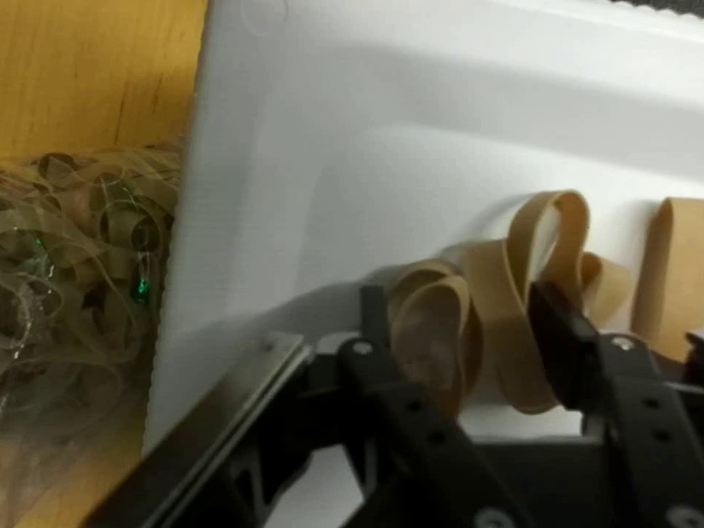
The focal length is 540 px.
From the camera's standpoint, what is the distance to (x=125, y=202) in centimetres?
23.7

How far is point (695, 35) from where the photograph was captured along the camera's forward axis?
149mm

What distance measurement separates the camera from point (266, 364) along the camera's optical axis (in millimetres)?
117

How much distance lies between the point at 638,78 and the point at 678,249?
51mm

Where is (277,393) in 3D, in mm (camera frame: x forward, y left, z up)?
(108, 15, -26)

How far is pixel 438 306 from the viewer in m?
0.158

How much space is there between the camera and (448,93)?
162 millimetres

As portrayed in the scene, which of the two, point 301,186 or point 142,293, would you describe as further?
point 142,293

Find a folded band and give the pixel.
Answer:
(690, 270)

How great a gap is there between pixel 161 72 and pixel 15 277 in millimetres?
187

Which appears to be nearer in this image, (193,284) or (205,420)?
(205,420)

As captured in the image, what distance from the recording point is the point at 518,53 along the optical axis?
15.7 cm

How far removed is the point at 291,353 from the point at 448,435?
46mm

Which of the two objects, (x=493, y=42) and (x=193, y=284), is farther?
(x=193, y=284)

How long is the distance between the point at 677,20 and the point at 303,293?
137 mm

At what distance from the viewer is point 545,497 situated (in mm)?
81

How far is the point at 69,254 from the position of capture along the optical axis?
20.2cm

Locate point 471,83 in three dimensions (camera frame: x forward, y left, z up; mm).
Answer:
(160, -36, 54)
